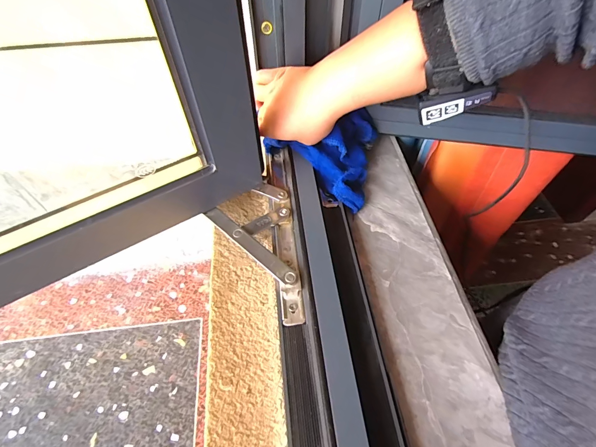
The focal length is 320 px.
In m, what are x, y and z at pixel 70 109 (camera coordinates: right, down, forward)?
(-0.593, -0.297, 0.827)

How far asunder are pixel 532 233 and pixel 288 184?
1473 mm

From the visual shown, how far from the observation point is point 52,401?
1064mm

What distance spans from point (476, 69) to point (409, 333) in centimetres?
24.2

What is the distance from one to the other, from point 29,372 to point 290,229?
1.296 m

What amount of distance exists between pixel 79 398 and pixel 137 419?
0.716 feet

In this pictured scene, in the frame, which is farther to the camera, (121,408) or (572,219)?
(572,219)

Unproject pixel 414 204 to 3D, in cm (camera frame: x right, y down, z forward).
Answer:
(15.0, -2.4, 40.8)

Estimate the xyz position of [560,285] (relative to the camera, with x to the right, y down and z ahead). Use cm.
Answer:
(21.8, 5.1, 26.3)

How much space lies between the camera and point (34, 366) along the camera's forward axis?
44.22 inches

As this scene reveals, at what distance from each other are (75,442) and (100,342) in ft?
1.012

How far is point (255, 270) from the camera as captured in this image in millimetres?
354

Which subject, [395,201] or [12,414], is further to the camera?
[12,414]

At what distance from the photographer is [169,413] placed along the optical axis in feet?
3.433

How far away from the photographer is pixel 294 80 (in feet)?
1.104

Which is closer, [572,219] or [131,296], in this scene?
[131,296]

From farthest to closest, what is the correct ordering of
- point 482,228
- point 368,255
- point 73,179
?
point 73,179 → point 482,228 → point 368,255

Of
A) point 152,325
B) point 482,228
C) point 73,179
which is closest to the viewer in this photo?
point 482,228

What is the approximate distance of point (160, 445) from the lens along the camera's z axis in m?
0.992

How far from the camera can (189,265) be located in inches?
53.28

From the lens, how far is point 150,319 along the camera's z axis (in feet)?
4.032

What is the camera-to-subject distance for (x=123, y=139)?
0.919 m

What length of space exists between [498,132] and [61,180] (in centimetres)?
114.2
